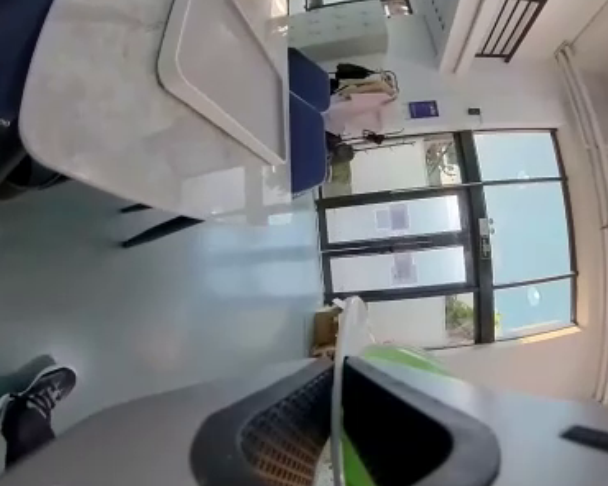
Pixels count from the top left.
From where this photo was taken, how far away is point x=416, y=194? 12.1 feet
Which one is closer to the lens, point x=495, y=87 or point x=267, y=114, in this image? Point x=267, y=114
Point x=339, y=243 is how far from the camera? 13.3 feet
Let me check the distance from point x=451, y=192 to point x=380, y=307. 7.3 feet
